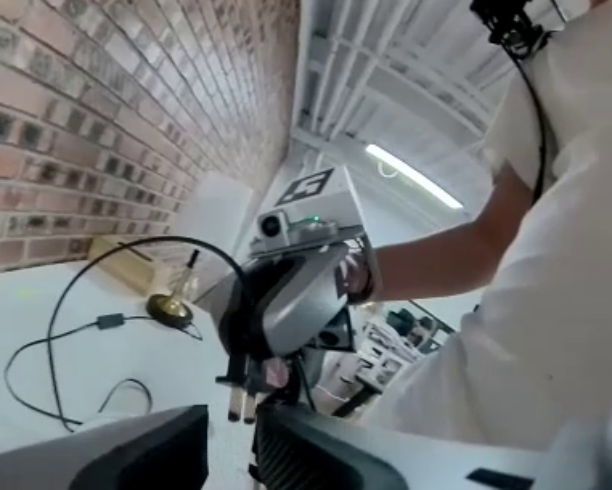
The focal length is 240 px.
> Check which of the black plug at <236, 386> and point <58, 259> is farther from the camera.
Point <58, 259>
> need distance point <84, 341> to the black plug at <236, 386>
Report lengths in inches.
Approximately 15.3 in
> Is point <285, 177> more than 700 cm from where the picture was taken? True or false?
False
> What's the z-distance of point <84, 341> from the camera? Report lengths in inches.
Approximately 10.5 in
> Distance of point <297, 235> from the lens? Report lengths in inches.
Approximately 7.7 in
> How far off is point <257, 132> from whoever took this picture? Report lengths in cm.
Approximately 171.1 cm
